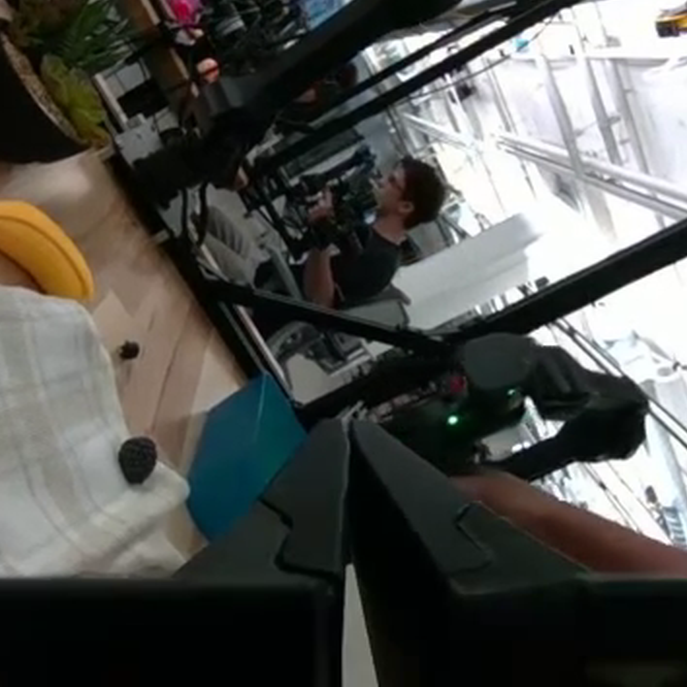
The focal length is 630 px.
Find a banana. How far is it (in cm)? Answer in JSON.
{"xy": [20, 231], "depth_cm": 40.0}
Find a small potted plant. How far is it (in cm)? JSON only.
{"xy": [30, 105], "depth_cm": 43.1}
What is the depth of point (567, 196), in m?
4.206
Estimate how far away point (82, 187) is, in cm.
60.5
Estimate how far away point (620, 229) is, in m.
3.980
